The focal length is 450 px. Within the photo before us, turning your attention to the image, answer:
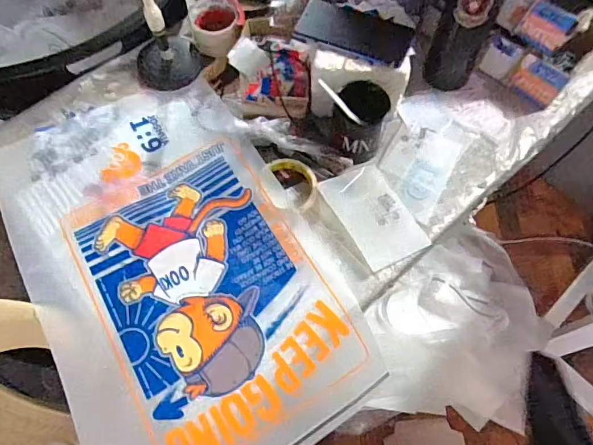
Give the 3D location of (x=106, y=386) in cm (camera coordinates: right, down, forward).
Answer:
(-23.7, 20.4, 55.9)

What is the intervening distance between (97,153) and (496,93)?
672mm

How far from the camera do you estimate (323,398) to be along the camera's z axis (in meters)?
0.564

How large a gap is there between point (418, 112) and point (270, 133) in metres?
0.258

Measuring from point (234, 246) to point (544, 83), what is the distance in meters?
0.564

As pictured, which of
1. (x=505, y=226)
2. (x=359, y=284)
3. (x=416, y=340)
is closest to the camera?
(x=359, y=284)

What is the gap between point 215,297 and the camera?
23.79 inches

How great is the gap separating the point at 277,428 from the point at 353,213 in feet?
0.980

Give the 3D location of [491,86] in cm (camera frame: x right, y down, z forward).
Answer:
(33.8, -23.5, 77.8)

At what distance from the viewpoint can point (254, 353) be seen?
57.2cm

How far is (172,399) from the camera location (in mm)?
542

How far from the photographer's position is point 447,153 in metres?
0.720

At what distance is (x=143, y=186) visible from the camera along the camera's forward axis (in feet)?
2.246

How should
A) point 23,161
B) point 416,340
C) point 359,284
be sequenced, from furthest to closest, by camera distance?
point 416,340, point 23,161, point 359,284

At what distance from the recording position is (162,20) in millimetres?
687

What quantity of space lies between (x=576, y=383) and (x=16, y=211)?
1.254 meters

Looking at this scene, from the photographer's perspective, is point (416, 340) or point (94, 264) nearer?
point (94, 264)

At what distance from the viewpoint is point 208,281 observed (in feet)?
2.020

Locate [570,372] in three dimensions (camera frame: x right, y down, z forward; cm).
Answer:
(68.1, 37.3, 111.6)

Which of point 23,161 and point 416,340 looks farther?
point 416,340

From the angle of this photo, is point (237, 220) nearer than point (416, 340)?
Yes

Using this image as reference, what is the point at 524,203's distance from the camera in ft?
5.100

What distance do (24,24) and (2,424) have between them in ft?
2.976
